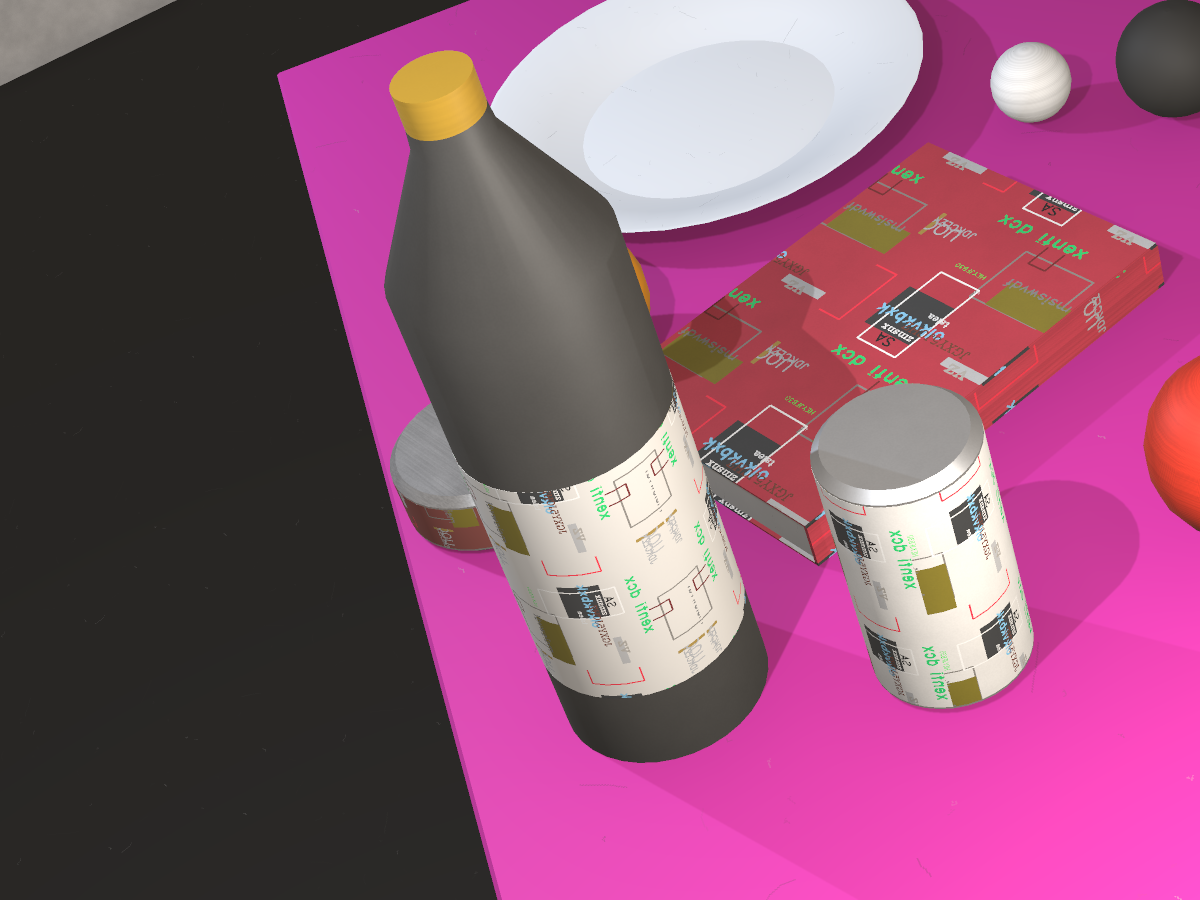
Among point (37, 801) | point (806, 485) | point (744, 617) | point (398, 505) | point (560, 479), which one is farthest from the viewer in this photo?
point (37, 801)

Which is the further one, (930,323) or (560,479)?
(930,323)

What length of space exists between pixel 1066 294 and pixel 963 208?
0.288 feet

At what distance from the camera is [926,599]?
96.3 cm

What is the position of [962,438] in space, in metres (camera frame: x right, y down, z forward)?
(0.134, -0.004, 0.940)

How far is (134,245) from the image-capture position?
3213mm

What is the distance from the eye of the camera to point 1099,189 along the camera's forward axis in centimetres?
122.2

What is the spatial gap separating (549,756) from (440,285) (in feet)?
0.822

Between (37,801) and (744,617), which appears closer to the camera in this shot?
(744,617)

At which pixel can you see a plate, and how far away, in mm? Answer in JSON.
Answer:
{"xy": [712, 99], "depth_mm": 1364}

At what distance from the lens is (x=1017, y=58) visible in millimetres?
1252

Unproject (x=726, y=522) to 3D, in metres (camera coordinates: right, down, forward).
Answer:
(0.056, 0.032, 1.124)

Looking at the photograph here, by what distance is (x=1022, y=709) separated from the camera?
0.998m

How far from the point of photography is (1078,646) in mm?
1014

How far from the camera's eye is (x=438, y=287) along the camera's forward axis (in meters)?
0.885

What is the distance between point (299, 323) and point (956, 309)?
191.2 cm

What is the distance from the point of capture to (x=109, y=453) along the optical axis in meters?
2.905

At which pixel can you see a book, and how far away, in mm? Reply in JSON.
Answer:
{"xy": [891, 313], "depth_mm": 1160}

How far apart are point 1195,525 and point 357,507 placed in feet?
5.808
